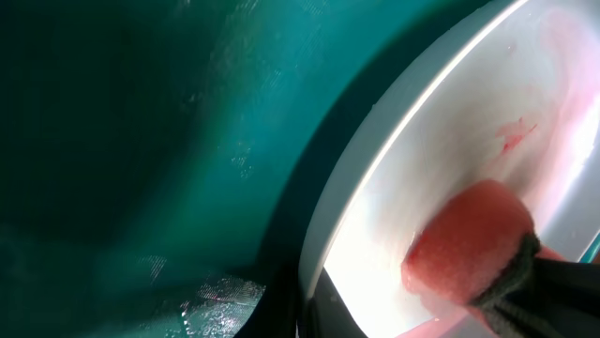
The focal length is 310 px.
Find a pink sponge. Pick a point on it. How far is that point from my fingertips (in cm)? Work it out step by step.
Where the fingertips would meet: at (298, 277), depth ≈ 9.5 cm
Pink sponge: at (463, 252), depth ≈ 11.3 cm
Forward = object depth - fingertip depth = 11.3 - 9.5 = 1.8 cm
Right of the fingertips ≈ 6.1 cm
Down from the fingertips ≈ -0.3 cm
Straight-line distance = sqrt(forward^2 + right^2 + down^2) = sqrt(1.8^2 + 6.1^2 + (-0.3)^2) = 6.4 cm
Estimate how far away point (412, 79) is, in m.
0.084
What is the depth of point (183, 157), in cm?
6.6
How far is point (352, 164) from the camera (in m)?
0.086
